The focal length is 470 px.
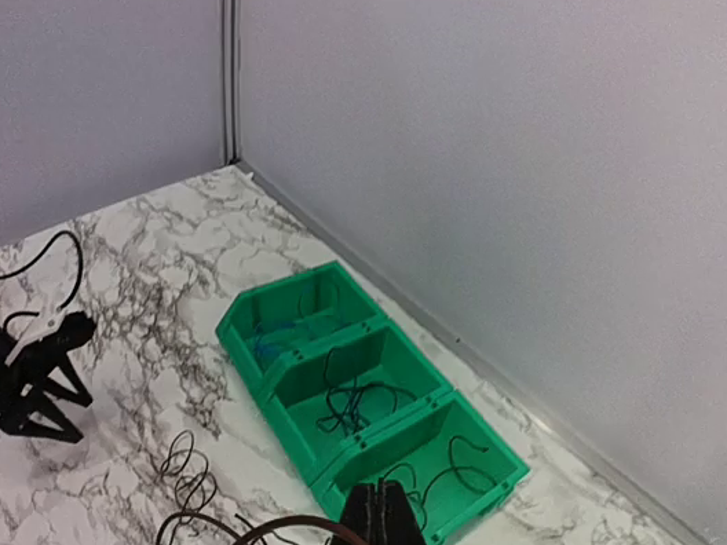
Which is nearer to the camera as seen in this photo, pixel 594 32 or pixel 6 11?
pixel 594 32

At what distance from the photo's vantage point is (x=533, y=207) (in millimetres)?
493

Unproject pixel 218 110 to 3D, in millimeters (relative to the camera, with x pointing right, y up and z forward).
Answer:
(-312, 344, 945)

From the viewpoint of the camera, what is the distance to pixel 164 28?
75.8 centimetres

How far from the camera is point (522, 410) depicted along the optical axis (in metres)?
0.569

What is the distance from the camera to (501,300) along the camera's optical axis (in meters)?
0.577

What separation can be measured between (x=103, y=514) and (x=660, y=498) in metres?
0.644

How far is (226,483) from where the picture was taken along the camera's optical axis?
0.458 m

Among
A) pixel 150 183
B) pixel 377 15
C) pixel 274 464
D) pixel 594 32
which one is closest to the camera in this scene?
pixel 594 32

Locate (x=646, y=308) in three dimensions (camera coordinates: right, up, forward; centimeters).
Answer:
(28.7, -3.8, 42.3)

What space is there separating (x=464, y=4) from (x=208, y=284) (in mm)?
516

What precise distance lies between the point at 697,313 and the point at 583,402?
198mm

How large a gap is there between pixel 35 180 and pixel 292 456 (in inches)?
27.98

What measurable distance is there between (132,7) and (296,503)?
32.51 inches

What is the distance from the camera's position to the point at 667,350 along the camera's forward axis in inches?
16.38

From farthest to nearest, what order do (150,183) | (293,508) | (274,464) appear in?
(150,183)
(274,464)
(293,508)

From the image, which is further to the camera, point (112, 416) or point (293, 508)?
point (112, 416)

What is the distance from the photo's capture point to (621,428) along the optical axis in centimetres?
49.0

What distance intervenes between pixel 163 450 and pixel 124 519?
0.093 meters

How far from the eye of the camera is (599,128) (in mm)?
398

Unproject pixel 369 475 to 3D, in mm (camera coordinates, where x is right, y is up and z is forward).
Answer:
(6, -218, 480)

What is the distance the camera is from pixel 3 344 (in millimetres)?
362

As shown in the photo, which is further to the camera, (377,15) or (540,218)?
(377,15)
